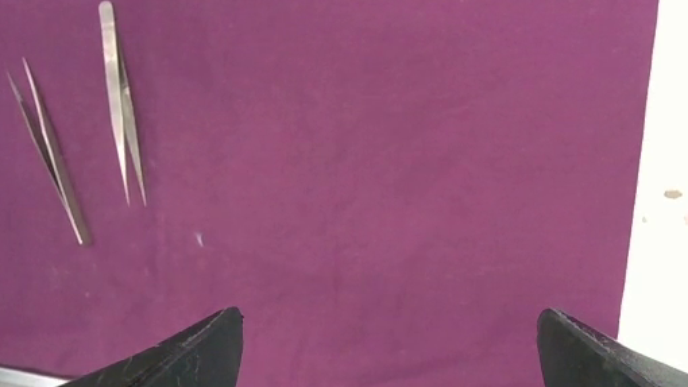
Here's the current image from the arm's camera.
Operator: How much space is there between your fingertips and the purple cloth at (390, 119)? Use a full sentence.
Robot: The purple cloth sits 20.6 cm from the gripper's fingertips.
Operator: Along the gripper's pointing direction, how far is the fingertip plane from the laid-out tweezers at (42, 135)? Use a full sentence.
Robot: The forward distance from the fingertips along the approach axis to the laid-out tweezers at (42, 135) is 21.9 cm.
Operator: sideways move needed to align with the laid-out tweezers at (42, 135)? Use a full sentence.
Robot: I need to move sideways to line up with the laid-out tweezers at (42, 135), and the move is 24.4 cm to the left.
